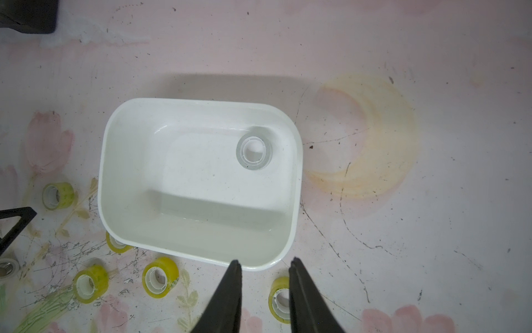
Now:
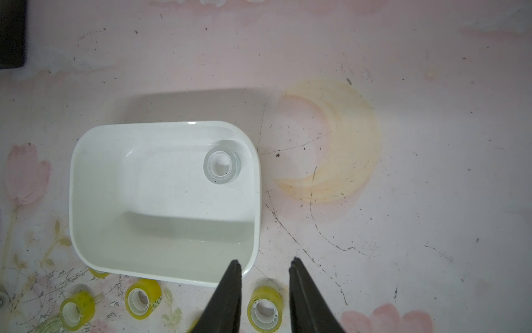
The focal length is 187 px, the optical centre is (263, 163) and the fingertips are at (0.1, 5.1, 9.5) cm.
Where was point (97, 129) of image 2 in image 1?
[135, 101]
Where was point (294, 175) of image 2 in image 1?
[326, 168]
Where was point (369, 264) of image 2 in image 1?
[395, 264]
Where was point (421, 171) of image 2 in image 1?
[456, 176]
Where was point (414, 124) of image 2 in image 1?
[453, 129]
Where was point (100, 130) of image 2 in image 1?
[138, 103]
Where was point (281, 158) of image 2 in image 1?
[314, 150]
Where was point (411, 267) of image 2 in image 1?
[438, 270]
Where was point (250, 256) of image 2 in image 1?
[284, 246]
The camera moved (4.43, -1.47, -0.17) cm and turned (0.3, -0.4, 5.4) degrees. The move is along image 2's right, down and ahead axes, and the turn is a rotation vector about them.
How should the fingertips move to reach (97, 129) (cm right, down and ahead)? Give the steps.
Same point in image 1: (135, 101)
Lens distortion: small
With the camera's turn undone = (135, 101) rotated by (-0.3, 0.4, -5.4) degrees = (132, 115)
Shift in x = 132 - 97 = 35 px
Pixels from centre = 132 - 263 = -131 px
Depth = (focal length * move right - pixels from centre * move ahead) / shift = (187 * 4.43 - (-131) * (-0.17)) / 35 = (828.41 - 22.27) / 35 = 806.14 / 35 = 23.0 cm
Right of the camera ~ -20.5 cm
Down from the camera ~ -3.9 cm
Offset = (right, down, depth) - fingertips = (-20.5, -3.9, 23.0) - (0.1, 5.1, 9.5) = (-20.6, -9.0, 13.5) cm
Between the fingers? no
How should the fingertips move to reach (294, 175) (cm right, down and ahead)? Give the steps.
Same point in image 1: (326, 168)
Lens distortion: small
With the camera's turn undone = (326, 168) rotated by (-0.3, 0.4, -5.4) degrees = (328, 163)
Shift in x = 328 - 294 = 34 px
Pixels from centre = 328 - 263 = 65 px
Depth = (focal length * move right - pixels from centre * move ahead) / shift = (187 * 4.43 - 65 * (-0.17)) / 34 = (828.41 - (-11.05)) / 34 = 839.46 / 34 = 24.7 cm
Right of the camera = (x - centre x) * depth / focal length = (294 - 263) * 24.7 / 187 = 4.1 cm
Down from the camera = (y - centre y) * depth / focal length = (175 - 163) * 24.7 / 187 = 1.6 cm
Offset = (right, down, depth) - fingertips = (4.1, 1.6, 24.7) - (0.1, 5.1, 9.5) = (4.0, -3.5, 15.2) cm
Between the fingers? no
